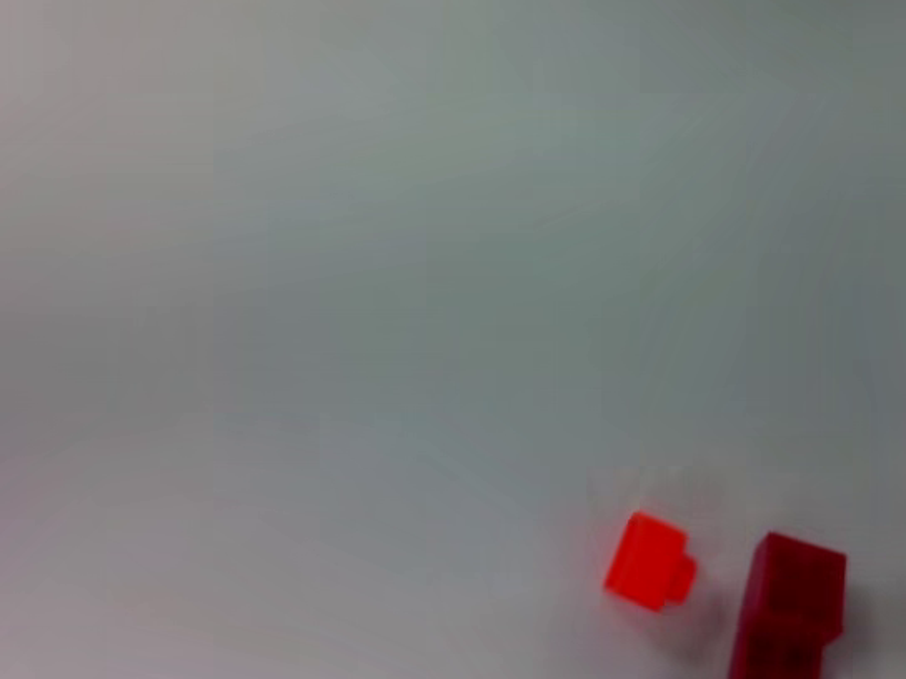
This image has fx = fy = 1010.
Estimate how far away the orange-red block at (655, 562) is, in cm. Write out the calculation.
Actual span ~ 1.7 cm
Endpoints: (639, 605), (671, 524)
Span in the image = sqrt((671 - 639)**2 + (605 - 524)**2) = 87 px
Depth = focal length * actual span / span in the image = 1010 * 1.7 / 87 = 19.7 cm
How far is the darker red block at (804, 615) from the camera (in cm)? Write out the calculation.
Actual span ~ 1.9 cm
Endpoints: (743, 603), (843, 623)
Span in the image = sqrt((843 - 743)**2 + (623 - 603)**2) = 102 px
Depth = focal length * actual span / span in the image = 1010 * 1.9 / 102 = 18.8 cm
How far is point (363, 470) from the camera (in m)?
0.208
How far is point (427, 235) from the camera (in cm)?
22.2
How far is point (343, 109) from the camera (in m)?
0.229
